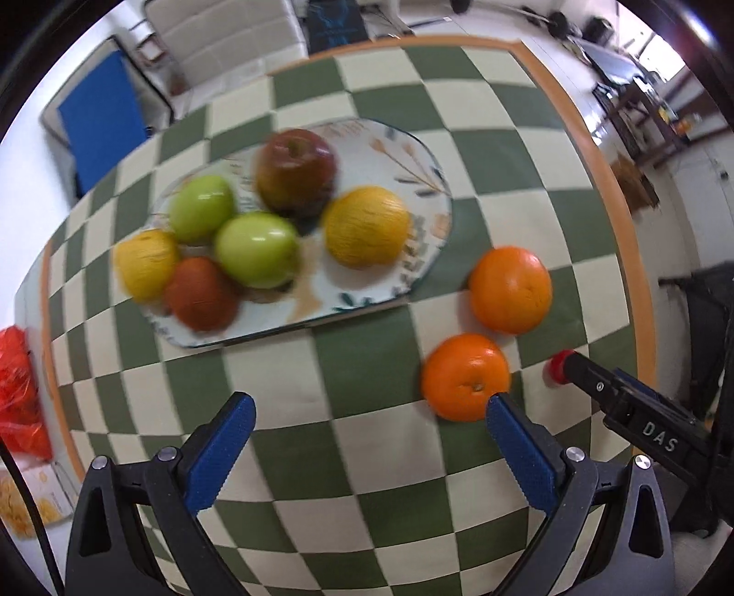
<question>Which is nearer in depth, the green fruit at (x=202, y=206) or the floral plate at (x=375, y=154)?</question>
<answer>The green fruit</answer>
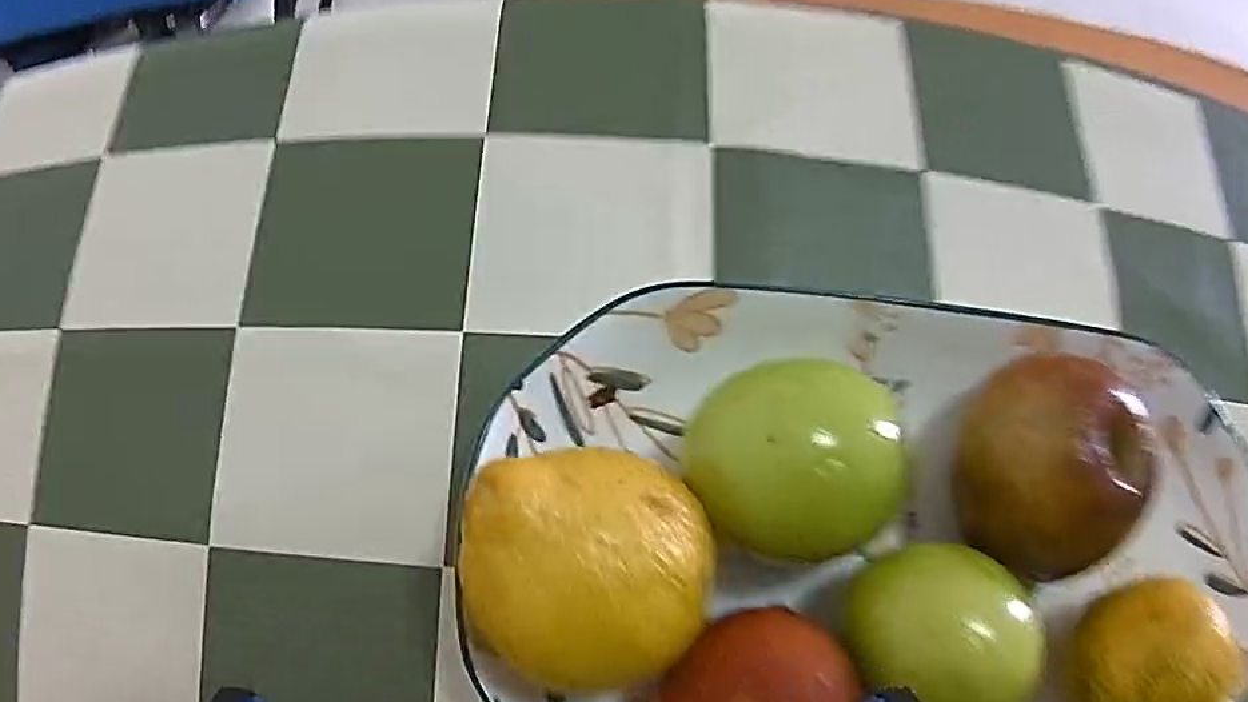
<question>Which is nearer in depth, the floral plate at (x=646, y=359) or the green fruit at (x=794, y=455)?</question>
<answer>The green fruit</answer>
